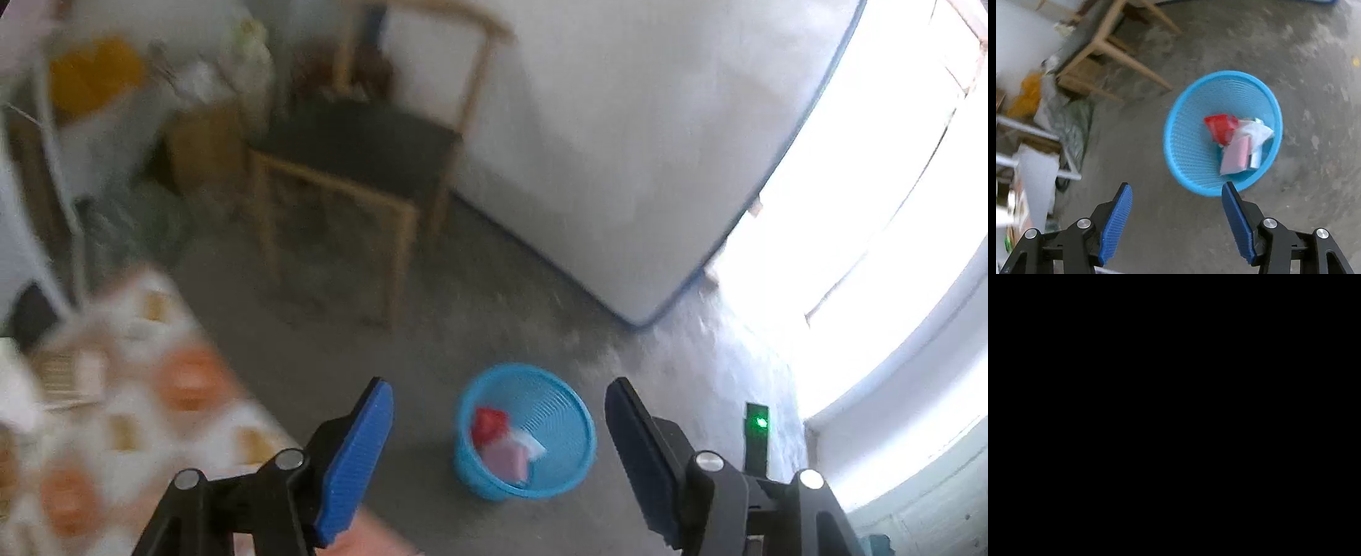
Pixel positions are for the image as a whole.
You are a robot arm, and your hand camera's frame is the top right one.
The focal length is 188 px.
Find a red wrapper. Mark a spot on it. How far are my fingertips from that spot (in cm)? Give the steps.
Where the fingertips would meet: at (1179, 192), depth ~ 12.9 cm
Red wrapper: at (1220, 127), depth ~ 46.6 cm
Forward = object depth - fingertip depth = 46.6 - 12.9 = 33.7 cm
Right of the fingertips ~ 10.7 cm
Down from the fingertips ~ -7.1 cm
Total distance = sqrt(forward**2 + right**2 + down**2) = sqrt(33.7**2 + 10.7**2 + (-7.1)**2) = 36.1 cm
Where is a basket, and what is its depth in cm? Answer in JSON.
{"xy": [1190, 141], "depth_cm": 45.5}
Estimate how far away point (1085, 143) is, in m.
1.113
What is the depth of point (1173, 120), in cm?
42.9
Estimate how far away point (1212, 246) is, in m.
0.519
